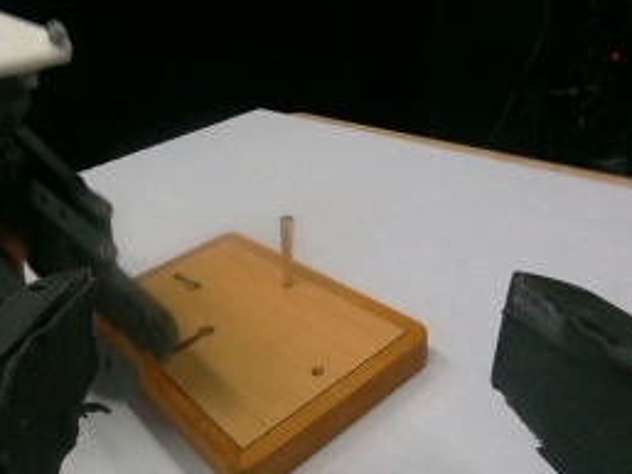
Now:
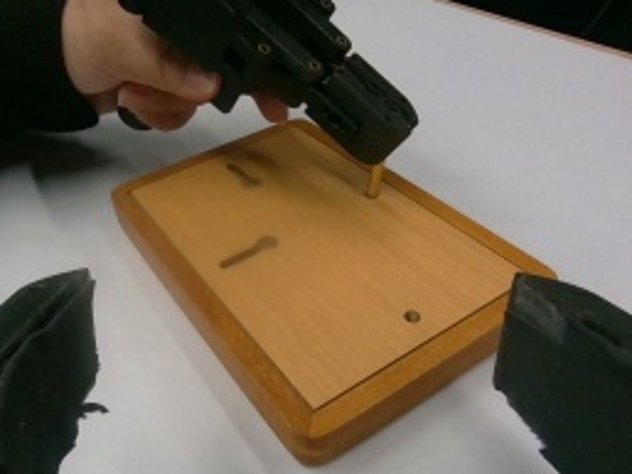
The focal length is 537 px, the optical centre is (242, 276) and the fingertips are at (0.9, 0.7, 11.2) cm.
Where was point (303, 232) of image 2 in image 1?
[234, 319]
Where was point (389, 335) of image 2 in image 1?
[300, 387]
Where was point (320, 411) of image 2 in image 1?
[248, 449]
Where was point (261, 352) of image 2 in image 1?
[202, 412]
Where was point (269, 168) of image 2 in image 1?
[207, 273]
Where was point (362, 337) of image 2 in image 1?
[279, 391]
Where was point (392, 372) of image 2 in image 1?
[302, 414]
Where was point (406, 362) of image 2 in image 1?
[313, 405]
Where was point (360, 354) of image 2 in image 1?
[278, 404]
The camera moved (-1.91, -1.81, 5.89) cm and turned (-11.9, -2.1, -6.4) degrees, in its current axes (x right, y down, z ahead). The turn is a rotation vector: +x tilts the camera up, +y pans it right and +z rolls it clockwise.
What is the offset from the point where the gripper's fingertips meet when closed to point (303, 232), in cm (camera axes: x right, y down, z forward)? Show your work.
Match in image 1: (234, 319)
Lens distortion: small
Corrected for the turn = (234, 319) rotated by (11.9, 2.1, 6.4) degrees = (255, 207)
Parallax in x = 255 - 303 = -48 px
Pixels from centre = 255 - 242 = 13 px
Depth = (focal length * move right - pixels from centre * move ahead) / parallax = (537 * (-1.91) - 13 * 5.89) / (-48) = (-1025.67 - 76.57) / (-48) = -1102.24 / (-48) = 23.0 cm
Right of the camera = (x - centre x) * depth / focal length = (303 - 242) * 23.0 / 537 = 2.6 cm
Down from the camera = (y - centre y) * depth / focal length = (232 - 276) * 23.0 / 537 = -1.9 cm
Offset = (right, down, depth) - fingertips = (2.6, -1.9, 23.0) - (0.9, 0.7, 11.2) = (1.7, -2.6, 11.8) cm
Between the fingers? no
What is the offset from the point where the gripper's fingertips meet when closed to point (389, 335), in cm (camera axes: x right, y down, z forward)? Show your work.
Match in image 1: (300, 387)
Lens distortion: small
Corrected for the turn = (300, 387) rotated by (11.9, 2.1, 6.4) degrees = (312, 281)
Parallax in x = 312 - 389 = -77 px
Pixels from centre = 312 - 242 = 70 px
Depth = (focal length * move right - pixels from centre * move ahead) / parallax = (537 * (-1.91) - 70 * 5.89) / (-77) = (-1025.67 - 412.3) / (-77) = -1437.97 / (-77) = 18.7 cm
Right of the camera = (x - centre x) * depth / focal length = (389 - 242) * 18.7 / 537 = 5.1 cm
Down from the camera = (y - centre y) * depth / focal length = (335 - 276) * 18.7 / 537 = 2.1 cm
Offset = (right, down, depth) - fingertips = (5.1, 2.1, 18.7) - (0.9, 0.7, 11.2) = (4.2, 1.4, 7.5) cm
Between the fingers? no
